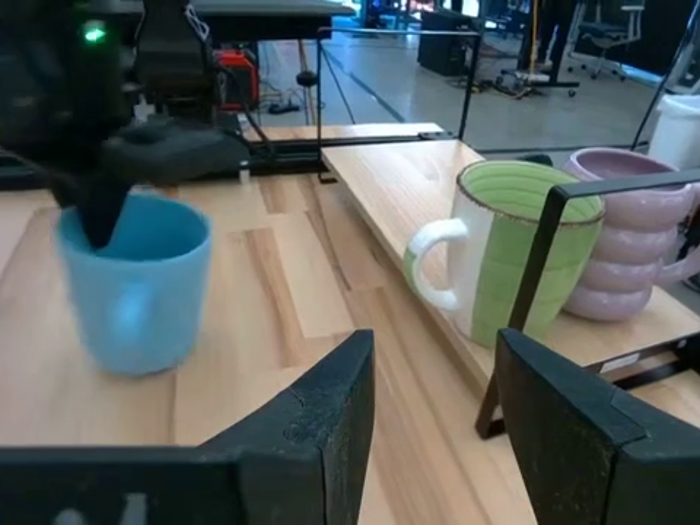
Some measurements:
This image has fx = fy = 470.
**Suppose the blue mug at (134,279) and the lilac mug at (627,267) swapped spots. In the image, which side of the blue mug at (134,279) would the lilac mug at (627,267) then be on: left or right?**
left

**In the image, which direction should the lilac mug at (627,267) be nudged to increase its distance from the blue mug at (134,279), left or right?**
right

